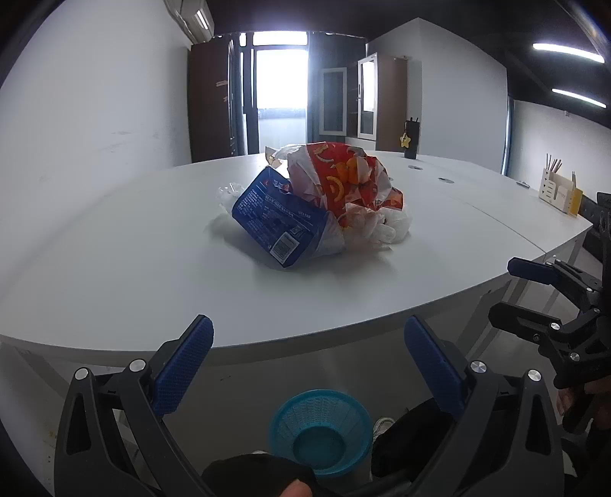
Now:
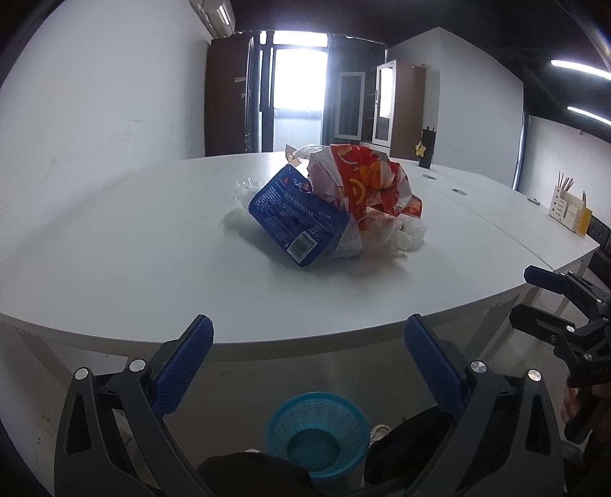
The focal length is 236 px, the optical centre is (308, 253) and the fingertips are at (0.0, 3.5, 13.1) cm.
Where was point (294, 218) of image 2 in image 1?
[275, 219]
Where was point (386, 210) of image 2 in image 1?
[366, 205]
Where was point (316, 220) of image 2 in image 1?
[297, 219]
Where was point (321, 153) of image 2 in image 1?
[298, 153]
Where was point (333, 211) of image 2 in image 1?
[313, 210]
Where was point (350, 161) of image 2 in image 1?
[327, 159]
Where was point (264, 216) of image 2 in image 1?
[247, 219]
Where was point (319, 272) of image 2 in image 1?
[303, 271]
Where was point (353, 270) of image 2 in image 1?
[337, 267]
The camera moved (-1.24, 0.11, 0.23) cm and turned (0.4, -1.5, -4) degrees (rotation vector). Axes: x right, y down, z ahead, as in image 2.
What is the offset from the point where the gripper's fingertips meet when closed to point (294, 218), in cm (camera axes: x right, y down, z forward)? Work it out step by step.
Match in image 1: (275, 219)
Lens distortion: small
With the camera's turn undone = (275, 219) rotated by (-0.4, 1.5, 4) degrees = (284, 219)
Parallax in x = 284 - 294 = -10 px
Pixels from centre = 284 - 308 = -24 px
Depth = (focal length * move right - pixels from centre * move ahead) / parallax = (236 * (-1.24) - (-24) * 0.23) / (-10) = (-292.64 - (-5.52)) / (-10) = -287.12 / (-10) = 28.7 cm
Right of the camera = (x - centre x) * depth / focal length = (294 - 308) * 28.7 / 236 = -1.7 cm
Down from the camera = (y - centre y) * depth / focal length = (218 - 253) * 28.7 / 236 = -4.3 cm
From the fingertips = (right, down, depth) - fingertips = (-1.7, -4.3, 28.7) - (0.0, 3.5, 13.1) = (-1.7, -7.8, 15.6) cm
Between the fingers? no
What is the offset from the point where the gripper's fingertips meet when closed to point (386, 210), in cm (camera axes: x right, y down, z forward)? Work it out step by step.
Match in image 1: (366, 205)
Lens distortion: too large to triangulate
Depth by eye ~ 24.4 cm
Right of the camera ~ 8.5 cm
Down from the camera ~ -4.7 cm
From the fingertips = (right, down, depth) - fingertips = (8.5, -4.7, 24.4) - (0.0, 3.5, 13.1) = (8.5, -8.2, 11.3) cm
Between the fingers? no
